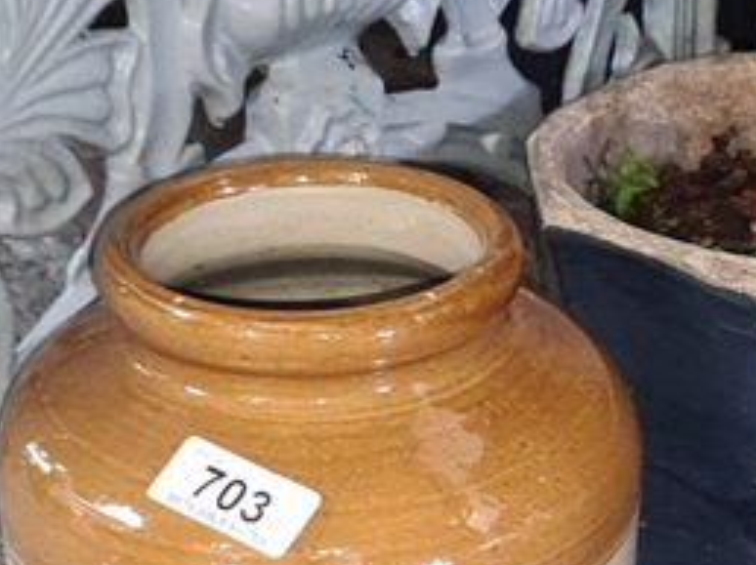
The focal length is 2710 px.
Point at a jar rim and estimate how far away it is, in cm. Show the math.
Position in the image: (306, 320)
Edges: (95, 273), (520, 273)
Apparent span = 520 − 95 = 425 px
Real span ≈ 13.2 cm
Depth = focal length × real span / apparent span = 2710 × 13.2 / 425 = 84.2 cm
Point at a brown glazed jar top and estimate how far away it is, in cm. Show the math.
Position in the image: (329, 411)
Edges: (1, 428), (634, 423)
Apparent span = √((634 − 1)² + (428 − 423)²) = 633 px
Real span ≈ 20.0 cm
Depth = focal length × real span / apparent span = 2710 × 20.0 / 633 = 85.6 cm
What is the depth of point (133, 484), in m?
0.851
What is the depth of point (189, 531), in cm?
84.1
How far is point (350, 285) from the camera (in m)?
0.940
